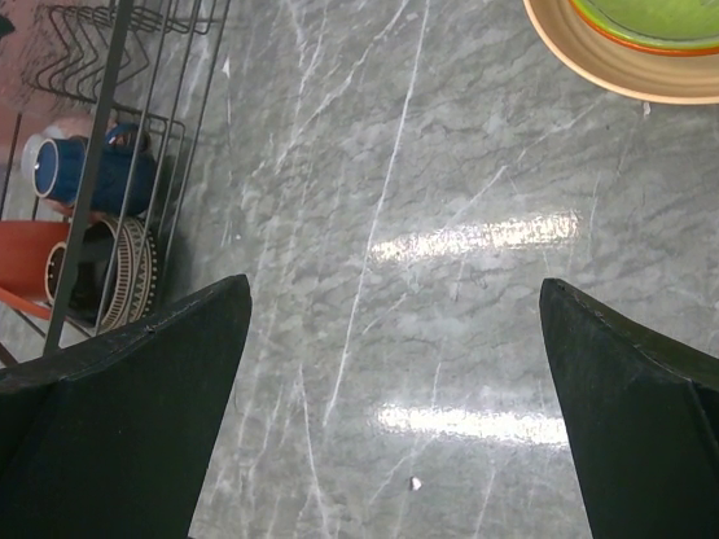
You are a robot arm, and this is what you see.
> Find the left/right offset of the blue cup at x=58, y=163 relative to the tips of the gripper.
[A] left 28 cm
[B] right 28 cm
[A]
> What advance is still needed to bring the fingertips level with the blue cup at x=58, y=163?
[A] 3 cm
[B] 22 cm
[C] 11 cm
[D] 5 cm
[B]
